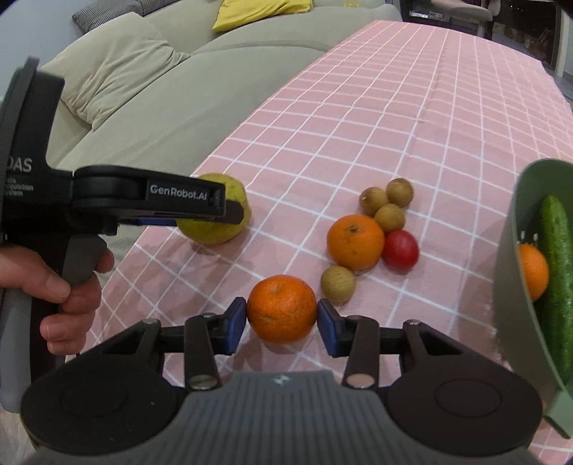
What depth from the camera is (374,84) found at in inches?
14.44

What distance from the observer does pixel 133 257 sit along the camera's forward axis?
279mm

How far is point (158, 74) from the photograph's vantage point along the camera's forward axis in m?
0.664

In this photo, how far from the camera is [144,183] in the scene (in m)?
0.117

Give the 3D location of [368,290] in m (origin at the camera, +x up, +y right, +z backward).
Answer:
(-0.038, 0.066, -0.197)

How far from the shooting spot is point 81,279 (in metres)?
0.134

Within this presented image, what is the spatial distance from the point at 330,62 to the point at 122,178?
1.663 feet

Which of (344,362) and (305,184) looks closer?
(344,362)

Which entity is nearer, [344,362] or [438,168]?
[344,362]

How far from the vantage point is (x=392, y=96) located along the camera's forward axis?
1.104ft

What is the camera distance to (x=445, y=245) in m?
0.199

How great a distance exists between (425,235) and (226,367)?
7.78 inches

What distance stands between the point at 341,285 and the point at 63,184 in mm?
184

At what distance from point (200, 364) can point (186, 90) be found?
24.84 inches

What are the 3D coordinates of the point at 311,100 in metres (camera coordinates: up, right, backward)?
(0.215, 0.043, -0.371)

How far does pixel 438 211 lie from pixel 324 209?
109mm

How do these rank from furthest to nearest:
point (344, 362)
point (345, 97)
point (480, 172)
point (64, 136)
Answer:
1. point (64, 136)
2. point (345, 97)
3. point (480, 172)
4. point (344, 362)

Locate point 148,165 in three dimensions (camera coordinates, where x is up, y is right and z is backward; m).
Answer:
(0.122, -0.217, -0.381)

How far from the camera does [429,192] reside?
0.232 meters

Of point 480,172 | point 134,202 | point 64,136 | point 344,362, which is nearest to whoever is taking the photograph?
point 134,202

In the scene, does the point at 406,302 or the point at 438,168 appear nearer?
the point at 406,302

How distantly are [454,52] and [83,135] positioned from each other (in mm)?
1102

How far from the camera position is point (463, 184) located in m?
0.226
